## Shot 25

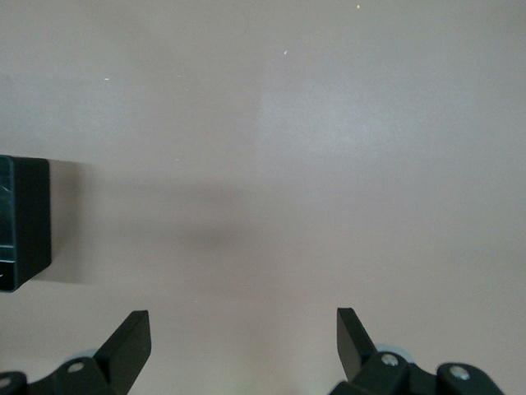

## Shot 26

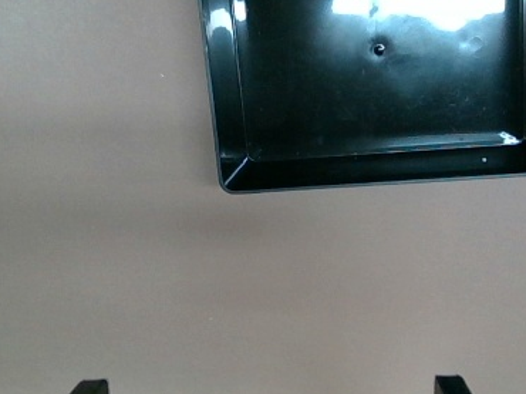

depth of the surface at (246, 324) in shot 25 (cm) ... 66
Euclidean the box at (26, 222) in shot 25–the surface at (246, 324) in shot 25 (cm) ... 45
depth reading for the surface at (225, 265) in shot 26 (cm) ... 65
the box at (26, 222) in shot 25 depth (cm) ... 55
